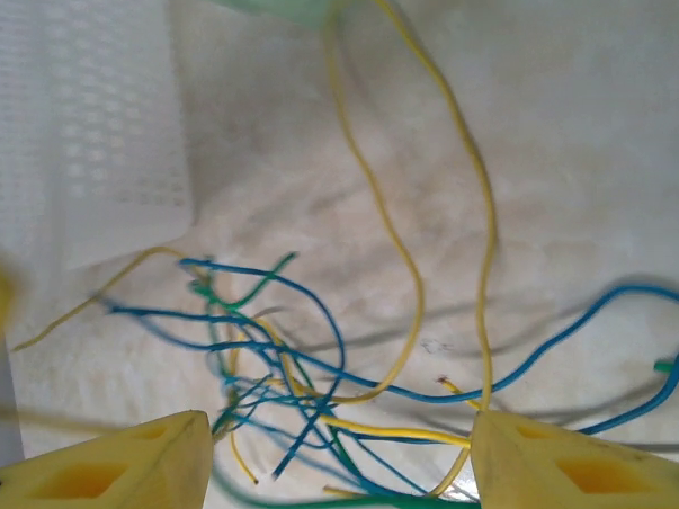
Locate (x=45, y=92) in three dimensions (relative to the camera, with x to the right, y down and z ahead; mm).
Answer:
(-140, -77, 211)

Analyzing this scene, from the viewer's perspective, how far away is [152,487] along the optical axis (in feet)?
0.222

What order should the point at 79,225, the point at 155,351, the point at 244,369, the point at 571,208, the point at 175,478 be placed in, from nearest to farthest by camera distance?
the point at 175,478, the point at 571,208, the point at 79,225, the point at 244,369, the point at 155,351

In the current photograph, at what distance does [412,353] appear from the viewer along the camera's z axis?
0.209 metres

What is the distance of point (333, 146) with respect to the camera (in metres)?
0.234

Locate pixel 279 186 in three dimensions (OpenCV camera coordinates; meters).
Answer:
(-0.035, -0.040, 0.260)

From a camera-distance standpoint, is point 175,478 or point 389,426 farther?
point 389,426

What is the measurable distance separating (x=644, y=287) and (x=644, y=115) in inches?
2.30

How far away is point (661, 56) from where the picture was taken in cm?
14.6

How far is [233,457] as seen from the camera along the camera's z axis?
30.0cm

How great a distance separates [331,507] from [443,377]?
111mm

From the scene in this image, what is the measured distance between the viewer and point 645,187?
0.491 feet

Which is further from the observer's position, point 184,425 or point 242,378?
point 242,378

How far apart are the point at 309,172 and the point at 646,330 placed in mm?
170

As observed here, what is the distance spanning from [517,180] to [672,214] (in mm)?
53

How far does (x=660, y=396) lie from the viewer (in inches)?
5.85

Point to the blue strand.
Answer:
(596, 309)

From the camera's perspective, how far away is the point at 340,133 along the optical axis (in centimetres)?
23.0
